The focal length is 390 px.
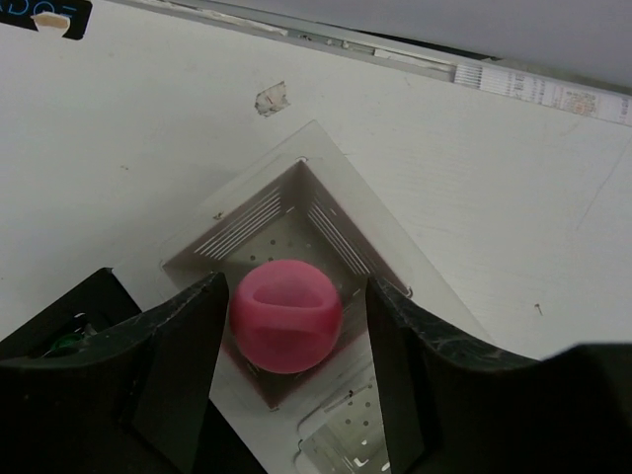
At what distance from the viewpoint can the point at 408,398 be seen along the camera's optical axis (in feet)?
0.289

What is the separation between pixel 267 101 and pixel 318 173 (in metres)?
0.164

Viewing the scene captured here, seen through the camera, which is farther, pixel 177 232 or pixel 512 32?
pixel 512 32

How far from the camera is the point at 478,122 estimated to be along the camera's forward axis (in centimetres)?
31.7

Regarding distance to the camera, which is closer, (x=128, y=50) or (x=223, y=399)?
(x=223, y=399)

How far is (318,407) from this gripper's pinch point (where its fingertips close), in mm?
51

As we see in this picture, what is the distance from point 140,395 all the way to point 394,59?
1.097 feet

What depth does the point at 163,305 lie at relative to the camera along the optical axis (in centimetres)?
10.9

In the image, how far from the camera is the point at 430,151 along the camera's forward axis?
0.311 m

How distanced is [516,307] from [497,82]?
0.193 meters

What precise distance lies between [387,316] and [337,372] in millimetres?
57

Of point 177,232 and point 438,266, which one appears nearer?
point 177,232

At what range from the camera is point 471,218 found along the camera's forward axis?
30.7 cm

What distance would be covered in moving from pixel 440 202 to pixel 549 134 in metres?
0.115

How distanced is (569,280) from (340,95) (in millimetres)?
236

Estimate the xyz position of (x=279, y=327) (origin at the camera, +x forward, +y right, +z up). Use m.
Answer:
(0.133, -0.010, -0.030)

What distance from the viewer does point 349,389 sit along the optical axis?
0.156 m

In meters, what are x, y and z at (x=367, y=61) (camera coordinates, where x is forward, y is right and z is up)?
(0.318, 0.049, 0.148)

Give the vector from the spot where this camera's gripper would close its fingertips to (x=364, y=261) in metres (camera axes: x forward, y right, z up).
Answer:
(0.031, 0.031, 0.007)

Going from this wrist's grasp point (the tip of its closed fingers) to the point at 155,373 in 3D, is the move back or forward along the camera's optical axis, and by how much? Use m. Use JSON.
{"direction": "back", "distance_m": 0.064}

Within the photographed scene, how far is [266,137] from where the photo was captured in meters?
0.300

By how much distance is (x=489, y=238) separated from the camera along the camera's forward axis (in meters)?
0.306

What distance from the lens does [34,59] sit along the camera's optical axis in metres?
0.293

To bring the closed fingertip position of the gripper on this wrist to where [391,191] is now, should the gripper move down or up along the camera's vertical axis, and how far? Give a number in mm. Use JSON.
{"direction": "up", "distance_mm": 56}

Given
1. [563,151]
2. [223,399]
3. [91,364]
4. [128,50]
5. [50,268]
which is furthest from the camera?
[563,151]

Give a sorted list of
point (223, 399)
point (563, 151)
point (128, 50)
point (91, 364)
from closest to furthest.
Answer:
point (91, 364)
point (223, 399)
point (128, 50)
point (563, 151)

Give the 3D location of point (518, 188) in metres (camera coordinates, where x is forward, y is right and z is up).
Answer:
(0.314, 0.171, 0.043)
